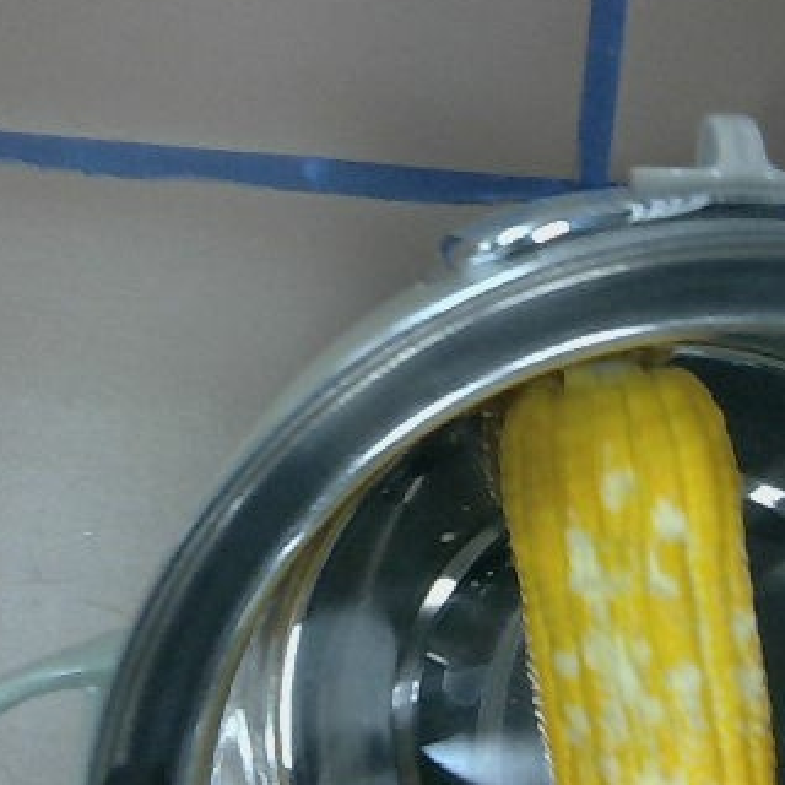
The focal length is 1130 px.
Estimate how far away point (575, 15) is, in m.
0.320
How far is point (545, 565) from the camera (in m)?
0.245
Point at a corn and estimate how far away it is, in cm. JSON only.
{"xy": [619, 467], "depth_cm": 23.5}
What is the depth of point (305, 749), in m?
0.272
